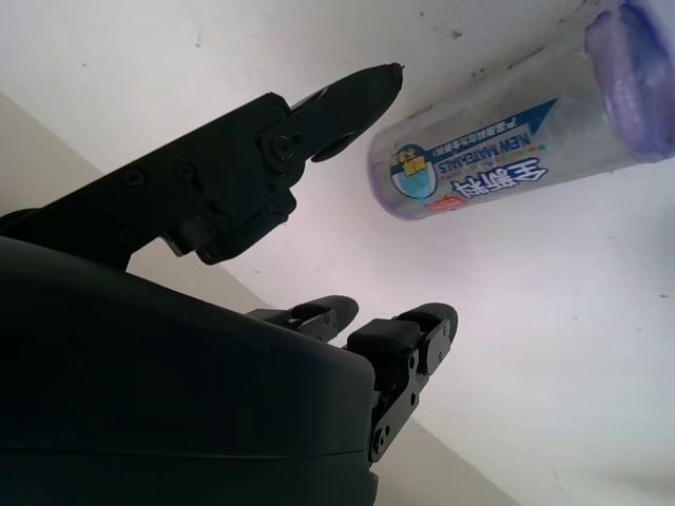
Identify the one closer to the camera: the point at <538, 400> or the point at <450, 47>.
the point at <450, 47>

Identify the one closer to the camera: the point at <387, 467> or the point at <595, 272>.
the point at <595, 272>

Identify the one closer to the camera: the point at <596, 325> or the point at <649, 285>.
the point at <649, 285>

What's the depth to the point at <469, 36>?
approximately 171 mm

